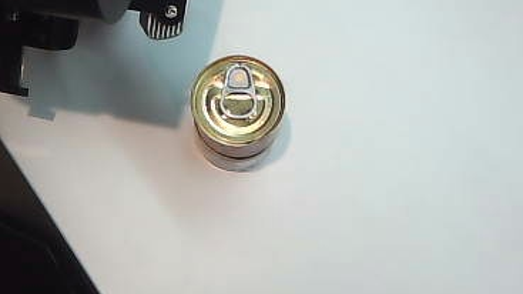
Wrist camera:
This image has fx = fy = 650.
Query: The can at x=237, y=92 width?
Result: I'd put it at 2.0 in.
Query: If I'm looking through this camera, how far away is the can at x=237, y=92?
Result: Around 14.5 in.
